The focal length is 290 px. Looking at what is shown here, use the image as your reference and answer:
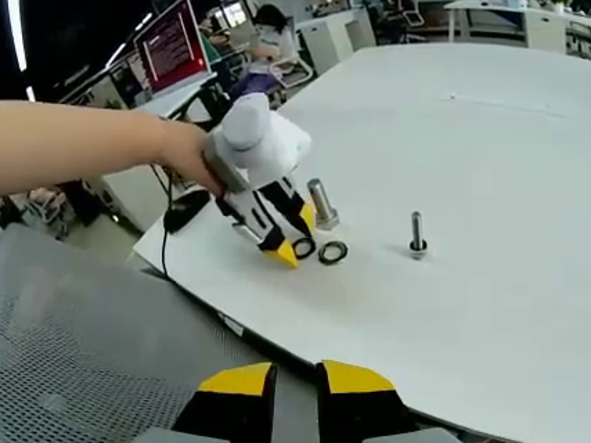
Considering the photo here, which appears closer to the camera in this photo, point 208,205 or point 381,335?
point 381,335

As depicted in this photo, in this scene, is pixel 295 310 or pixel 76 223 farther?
pixel 76 223

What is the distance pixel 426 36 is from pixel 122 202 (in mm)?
4798

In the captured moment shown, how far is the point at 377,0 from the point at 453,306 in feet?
15.414

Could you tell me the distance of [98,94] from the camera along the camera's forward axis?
319.3 cm

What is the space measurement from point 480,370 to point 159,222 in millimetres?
625

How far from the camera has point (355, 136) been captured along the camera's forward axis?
542mm

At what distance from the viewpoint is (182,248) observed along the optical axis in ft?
1.599

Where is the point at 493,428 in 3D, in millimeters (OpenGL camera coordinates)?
(166, -165, -151)

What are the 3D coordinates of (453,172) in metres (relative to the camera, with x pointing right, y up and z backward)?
(0.231, 0.074, -0.379)

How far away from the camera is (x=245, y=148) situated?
222mm

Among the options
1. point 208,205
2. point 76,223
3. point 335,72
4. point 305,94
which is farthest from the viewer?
point 76,223

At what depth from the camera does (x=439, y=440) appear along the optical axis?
0.051 metres

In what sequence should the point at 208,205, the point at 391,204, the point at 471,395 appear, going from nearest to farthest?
the point at 471,395 < the point at 391,204 < the point at 208,205

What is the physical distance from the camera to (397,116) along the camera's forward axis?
54.9 centimetres

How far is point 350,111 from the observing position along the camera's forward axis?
2.087 feet

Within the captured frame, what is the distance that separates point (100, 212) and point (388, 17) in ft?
16.471

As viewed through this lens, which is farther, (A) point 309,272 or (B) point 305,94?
(B) point 305,94

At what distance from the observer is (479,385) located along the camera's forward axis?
18.5 centimetres

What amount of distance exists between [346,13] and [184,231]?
13.502 ft

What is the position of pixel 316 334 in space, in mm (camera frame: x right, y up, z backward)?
(22, -116, -285)

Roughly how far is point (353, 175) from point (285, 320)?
255 millimetres

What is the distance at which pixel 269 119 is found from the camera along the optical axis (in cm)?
22.2
